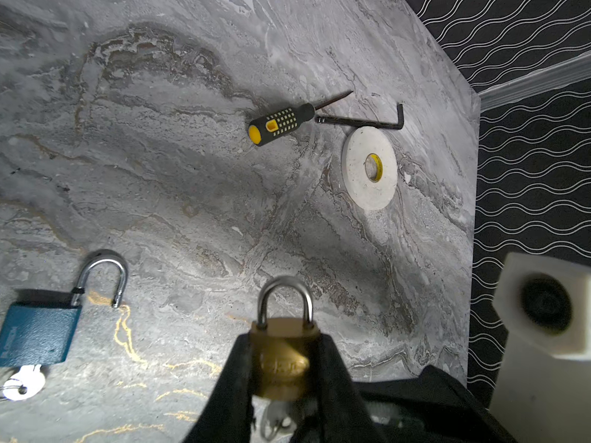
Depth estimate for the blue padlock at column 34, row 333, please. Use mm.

I'd say 159 millimeters.

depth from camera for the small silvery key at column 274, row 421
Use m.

The camera is 0.068 meters from the small silvery key at column 274, row 421.

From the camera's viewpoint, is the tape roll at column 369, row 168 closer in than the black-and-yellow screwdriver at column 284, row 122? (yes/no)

No.

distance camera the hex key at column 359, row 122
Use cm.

36.5 centimeters from the camera.

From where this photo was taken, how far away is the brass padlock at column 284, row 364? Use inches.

It's roughly 3.2 inches from the lens.

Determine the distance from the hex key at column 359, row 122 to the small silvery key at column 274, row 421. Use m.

roughly 0.365 meters

